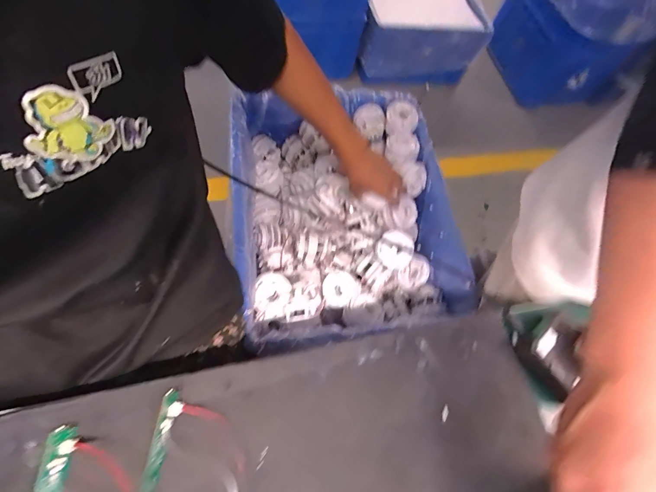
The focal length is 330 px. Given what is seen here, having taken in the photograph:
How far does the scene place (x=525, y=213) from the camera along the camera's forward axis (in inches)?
17.11

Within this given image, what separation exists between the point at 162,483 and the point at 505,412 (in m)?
0.308

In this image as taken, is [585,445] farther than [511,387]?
No

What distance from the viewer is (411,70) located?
45.83 inches

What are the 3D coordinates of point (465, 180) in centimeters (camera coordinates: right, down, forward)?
(53.5, -25.4, 128.8)

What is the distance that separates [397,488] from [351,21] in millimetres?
1382

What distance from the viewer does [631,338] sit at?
24.8 centimetres

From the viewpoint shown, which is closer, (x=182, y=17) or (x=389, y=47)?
(x=182, y=17)

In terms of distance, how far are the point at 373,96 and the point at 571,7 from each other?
72.8cm

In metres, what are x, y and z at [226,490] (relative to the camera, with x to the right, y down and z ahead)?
(-0.081, 0.196, 0.266)

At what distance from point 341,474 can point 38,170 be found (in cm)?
32.4

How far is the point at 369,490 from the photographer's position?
288 mm

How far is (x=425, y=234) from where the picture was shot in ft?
2.257

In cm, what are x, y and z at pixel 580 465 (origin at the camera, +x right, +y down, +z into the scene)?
(16.0, 13.9, 20.9)

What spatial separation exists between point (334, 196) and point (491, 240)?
85.4cm

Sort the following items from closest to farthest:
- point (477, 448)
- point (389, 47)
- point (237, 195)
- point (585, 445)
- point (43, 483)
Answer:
point (585, 445) → point (43, 483) → point (477, 448) → point (237, 195) → point (389, 47)

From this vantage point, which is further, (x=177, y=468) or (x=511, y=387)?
(x=511, y=387)

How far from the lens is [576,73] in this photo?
1.150 m

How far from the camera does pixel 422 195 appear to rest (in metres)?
0.683

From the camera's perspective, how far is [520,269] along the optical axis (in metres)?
0.421

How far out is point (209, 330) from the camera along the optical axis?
16.35 inches

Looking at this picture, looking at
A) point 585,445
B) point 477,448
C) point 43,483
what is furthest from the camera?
point 477,448

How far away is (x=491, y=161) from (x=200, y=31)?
1.161m
